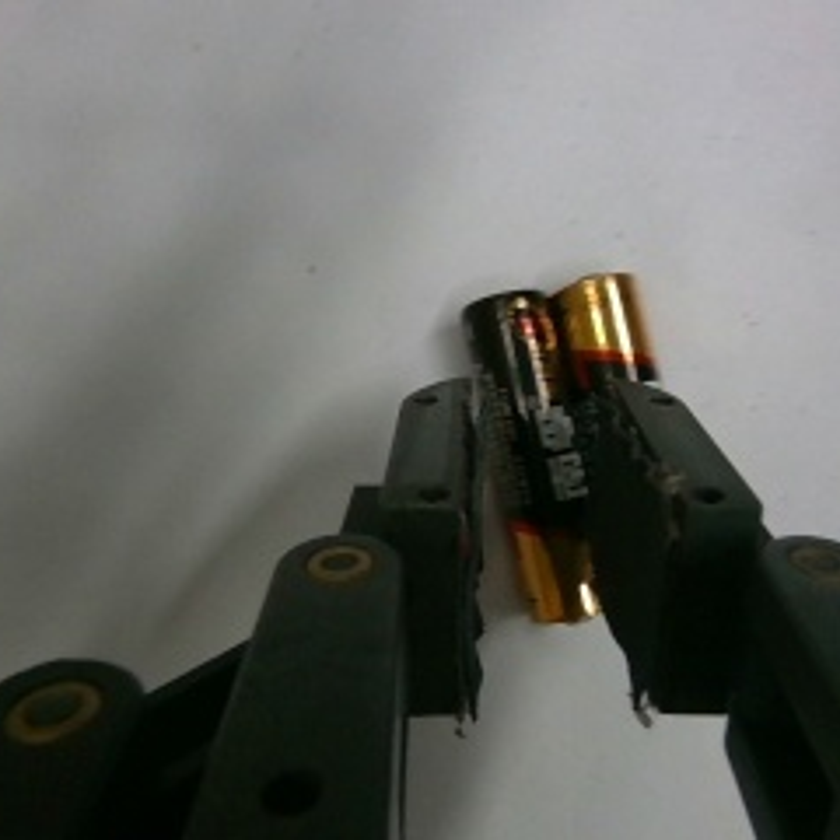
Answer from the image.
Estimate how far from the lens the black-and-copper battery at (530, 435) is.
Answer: That's 10cm.
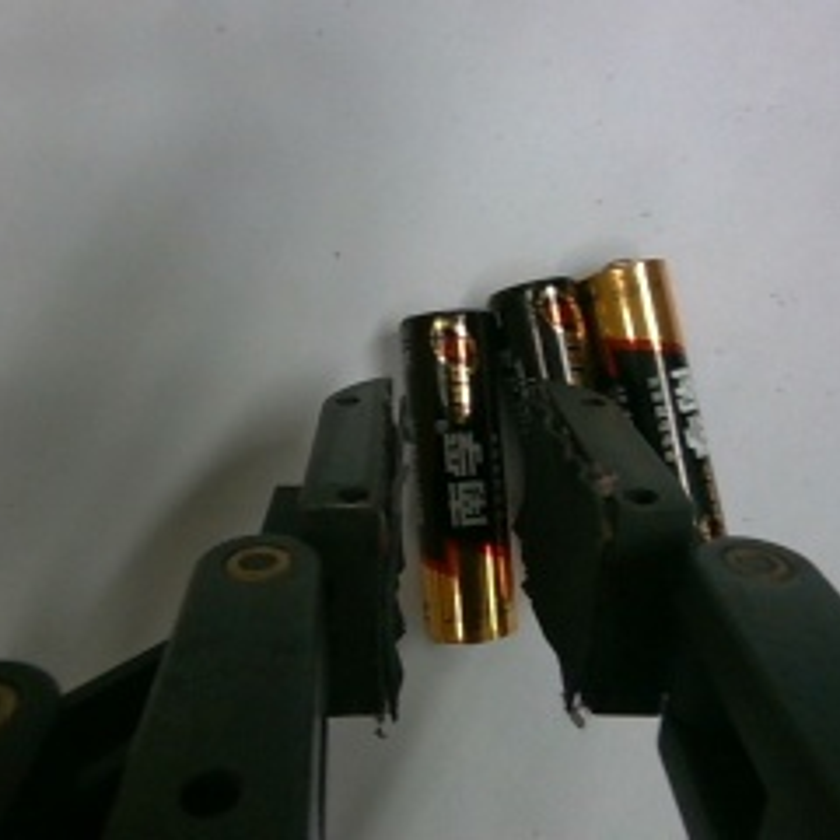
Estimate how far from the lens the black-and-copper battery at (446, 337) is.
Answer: That's 11cm.
